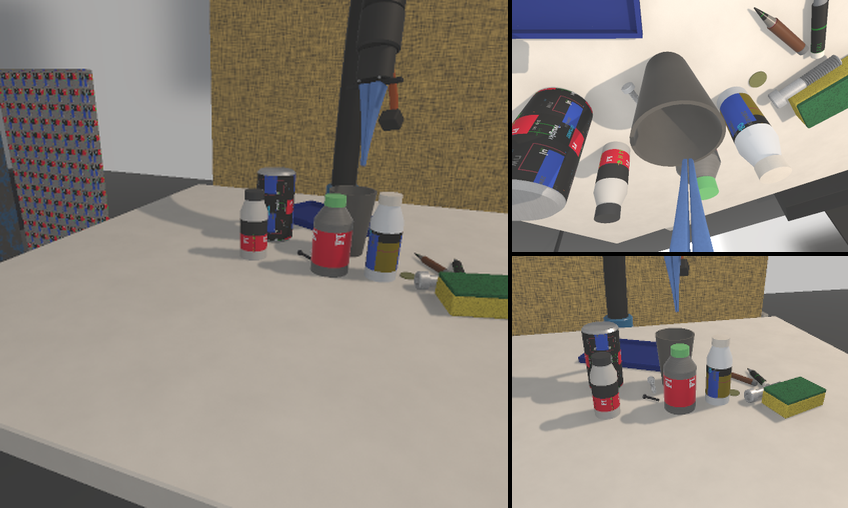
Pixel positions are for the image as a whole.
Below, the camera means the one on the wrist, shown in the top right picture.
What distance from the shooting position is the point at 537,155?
142 millimetres

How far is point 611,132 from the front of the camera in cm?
26.5

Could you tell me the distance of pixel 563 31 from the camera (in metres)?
0.161

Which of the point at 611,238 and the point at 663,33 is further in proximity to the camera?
the point at 611,238

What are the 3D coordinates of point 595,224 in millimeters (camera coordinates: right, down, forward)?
(-231, 269, 494)

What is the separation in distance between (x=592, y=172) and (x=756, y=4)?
13.53 inches

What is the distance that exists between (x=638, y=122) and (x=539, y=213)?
0.404 ft

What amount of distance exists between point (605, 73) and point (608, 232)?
0.541 m

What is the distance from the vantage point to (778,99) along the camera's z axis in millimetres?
237

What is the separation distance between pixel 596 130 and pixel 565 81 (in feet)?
0.265

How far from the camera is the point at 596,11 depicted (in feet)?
0.520

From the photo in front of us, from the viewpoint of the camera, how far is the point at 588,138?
267mm

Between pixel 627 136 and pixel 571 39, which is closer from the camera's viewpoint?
pixel 571 39

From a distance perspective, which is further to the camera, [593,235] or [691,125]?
[593,235]

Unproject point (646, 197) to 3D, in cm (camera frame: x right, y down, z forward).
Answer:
(-8.0, 16.8, 42.5)

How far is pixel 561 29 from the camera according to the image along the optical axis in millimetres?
163

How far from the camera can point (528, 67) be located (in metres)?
0.186

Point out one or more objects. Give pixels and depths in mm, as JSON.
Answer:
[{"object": "cup", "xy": [674, 123], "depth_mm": 193}, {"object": "marker", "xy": [783, 32], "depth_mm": 186}, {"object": "bottle", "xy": [753, 135], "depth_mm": 181}, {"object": "can", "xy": [547, 151], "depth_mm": 148}, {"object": "bolt", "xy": [630, 90], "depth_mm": 204}, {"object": "coin", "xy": [757, 79], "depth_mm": 234}]
